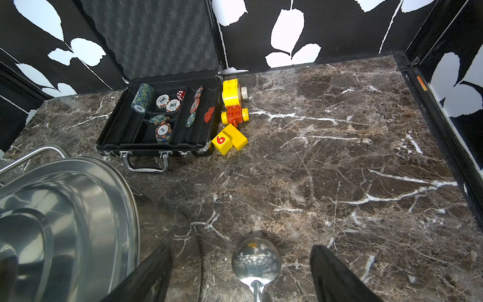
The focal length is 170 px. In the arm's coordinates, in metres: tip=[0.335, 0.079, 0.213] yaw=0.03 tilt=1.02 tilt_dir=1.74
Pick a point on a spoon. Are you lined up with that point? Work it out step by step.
Spoon: pixel (257, 258)
Where the gripper would land if lowered vertically: (266, 258)
Gap right in the picture: about -0.012 m
Gap up in the picture: about 0.000 m
Picture right, in the arm's axes = (cos(yaw), sin(yaw)) = (cos(0.03), sin(0.03)) = (1.000, 0.030)
Picture up, in the arm's axes = (-sin(yaw), cos(yaw)) = (-0.030, 1.000)
Move = gap right * picture right + gap up * picture up = -0.012 * (1.000, 0.030) + 0.000 * (-0.030, 1.000) = (-0.012, 0.000) m
Target = tip + move = (0.335, 0.079) + (-0.012, 0.000) = (0.323, 0.079) m
Length of the move = sqrt((-0.012)^2 + 0.000^2) = 0.012 m
Lined up (within 0.02 m)? 0.012 < 0.02, so yes
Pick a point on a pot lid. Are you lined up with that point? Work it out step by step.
Pot lid: pixel (69, 225)
Where the gripper would land if lowered vertically: (266, 258)
Gap right in the picture: about -0.161 m
Gap up in the picture: about 0.019 m
Picture right, in the arm's axes = (cos(yaw), sin(yaw)) = (cos(0.03), sin(0.03)) = (1.000, 0.030)
Picture up, in the arm's axes = (-sin(yaw), cos(yaw)) = (-0.030, 1.000)
Move = gap right * picture right + gap up * picture up = -0.161 * (1.000, 0.030) + 0.019 * (-0.030, 1.000) = (-0.162, 0.014) m
Target = tip + move = (0.335, 0.079) + (-0.162, 0.014) = (0.173, 0.093) m
Length of the move = sqrt((-0.162)^2 + 0.014^2) = 0.163 m
Lined up (within 0.02 m)? 0.163 >= 0.02, so no
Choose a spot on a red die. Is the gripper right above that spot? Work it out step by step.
Red die: pixel (182, 93)
Where the gripper would land if lowered vertically: (266, 258)
Gap right in the picture: about -0.192 m
Gap up in the picture: about 0.345 m
Picture right, in the arm's axes = (cos(yaw), sin(yaw)) = (cos(0.03), sin(0.03)) = (1.000, 0.030)
Picture up, in the arm's axes = (-sin(yaw), cos(yaw)) = (-0.030, 1.000)
Move = gap right * picture right + gap up * picture up = -0.192 * (1.000, 0.030) + 0.345 * (-0.030, 1.000) = (-0.202, 0.339) m
Target = tip + move = (0.335, 0.079) + (-0.202, 0.339) = (0.133, 0.418) m
Length of the move = sqrt((-0.202)^2 + 0.339^2) = 0.395 m
Lined up (within 0.02 m)? 0.395 >= 0.02, so no
